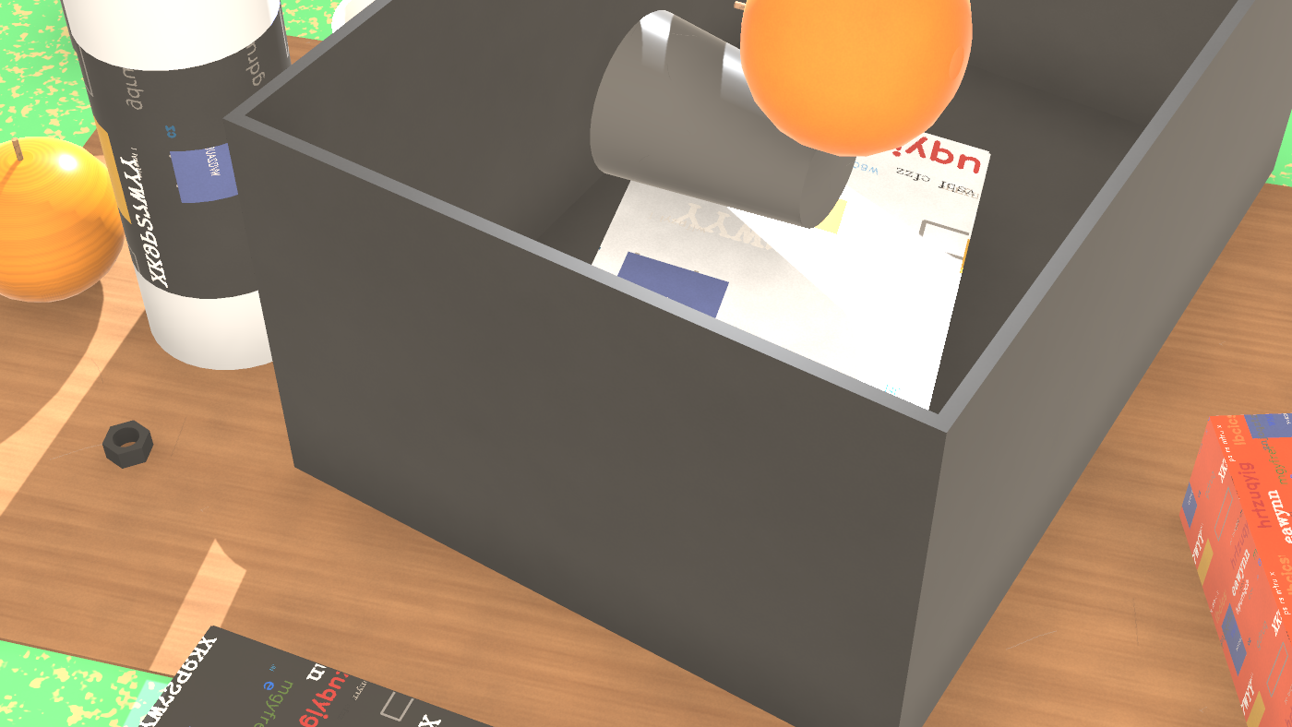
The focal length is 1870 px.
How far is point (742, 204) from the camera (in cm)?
71.1
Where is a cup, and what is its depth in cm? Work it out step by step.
Pixel: (704, 128)
Opposite edges: (603, 75), (840, 194)
Size in the image = sqrt((840 - 603)^2 + (194 - 75)^2) = 265 px
True size ≈ 10.2 cm
Depth = focal length * true size / size in the image = 1870 * 10.2 / 265 = 72.0 cm
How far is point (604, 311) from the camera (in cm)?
55.7
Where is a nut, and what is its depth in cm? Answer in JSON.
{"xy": [125, 436], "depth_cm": 73.3}
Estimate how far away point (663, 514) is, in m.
0.606
